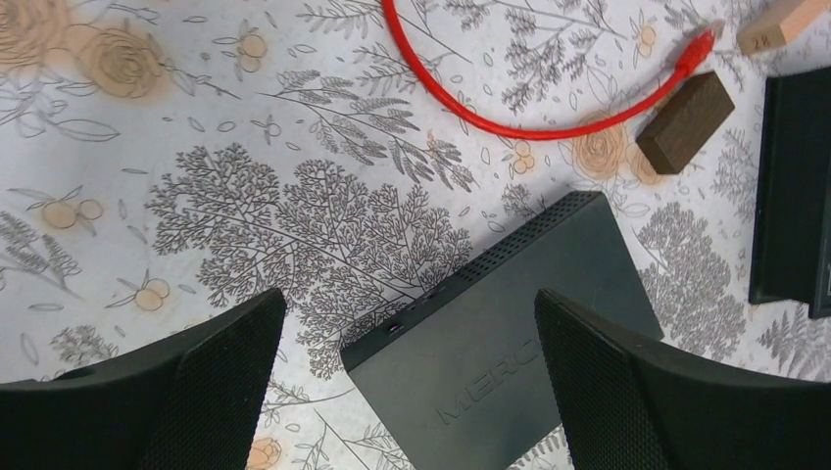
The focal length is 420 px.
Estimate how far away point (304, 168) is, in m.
0.197
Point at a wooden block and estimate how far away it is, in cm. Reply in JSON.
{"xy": [673, 137], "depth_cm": 24.2}
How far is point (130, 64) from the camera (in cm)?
17.1
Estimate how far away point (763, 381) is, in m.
0.063
